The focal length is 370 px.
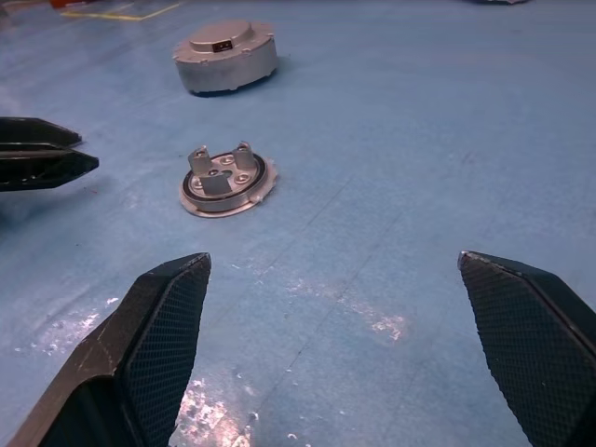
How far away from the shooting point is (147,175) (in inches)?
10.02

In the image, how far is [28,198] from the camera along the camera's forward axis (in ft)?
0.829

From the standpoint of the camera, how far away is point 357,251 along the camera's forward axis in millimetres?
174

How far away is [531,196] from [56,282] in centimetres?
24.6

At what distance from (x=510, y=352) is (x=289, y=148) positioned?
7.82 inches

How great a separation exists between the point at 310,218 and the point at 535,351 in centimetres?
13.4

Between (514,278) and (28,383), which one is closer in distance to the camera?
(514,278)

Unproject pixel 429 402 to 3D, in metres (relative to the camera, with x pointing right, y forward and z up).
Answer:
(0.044, 0.121, -0.059)

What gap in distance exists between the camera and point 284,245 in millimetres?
185

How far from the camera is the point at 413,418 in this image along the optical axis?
0.119m

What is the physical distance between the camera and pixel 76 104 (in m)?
0.383

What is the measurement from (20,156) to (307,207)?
0.170m

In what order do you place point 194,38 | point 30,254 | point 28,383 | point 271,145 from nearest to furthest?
point 28,383
point 30,254
point 271,145
point 194,38

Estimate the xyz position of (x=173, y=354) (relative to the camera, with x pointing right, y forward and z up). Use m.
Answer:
(-0.025, 0.075, -0.027)

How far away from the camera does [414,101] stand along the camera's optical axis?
27.3 centimetres

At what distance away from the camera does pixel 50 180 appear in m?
0.225

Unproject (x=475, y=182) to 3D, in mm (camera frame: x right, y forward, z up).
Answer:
(97, 198, 23)

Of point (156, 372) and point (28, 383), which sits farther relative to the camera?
point (28, 383)

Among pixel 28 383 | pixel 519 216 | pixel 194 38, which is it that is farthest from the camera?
pixel 194 38

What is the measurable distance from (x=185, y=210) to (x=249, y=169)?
0.148ft

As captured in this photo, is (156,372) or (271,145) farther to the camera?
(271,145)

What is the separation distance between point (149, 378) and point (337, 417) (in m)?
0.080

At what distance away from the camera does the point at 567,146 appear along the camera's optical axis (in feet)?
0.685
